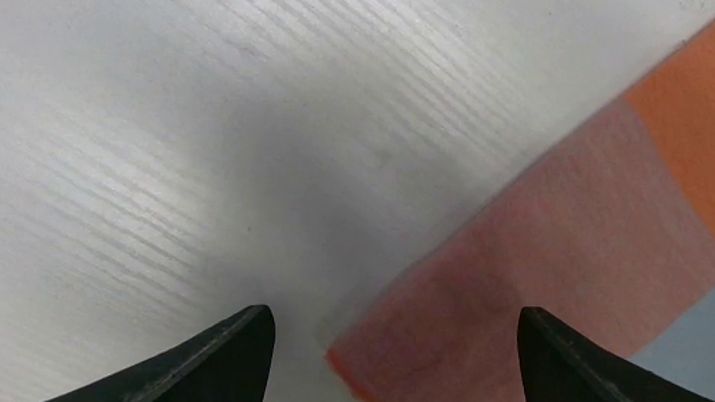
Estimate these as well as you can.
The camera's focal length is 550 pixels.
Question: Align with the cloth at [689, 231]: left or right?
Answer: right

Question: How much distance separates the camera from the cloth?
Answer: ~15.9 cm

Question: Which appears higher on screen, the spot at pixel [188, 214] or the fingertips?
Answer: the spot at pixel [188, 214]

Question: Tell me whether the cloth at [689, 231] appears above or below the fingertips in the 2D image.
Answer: above

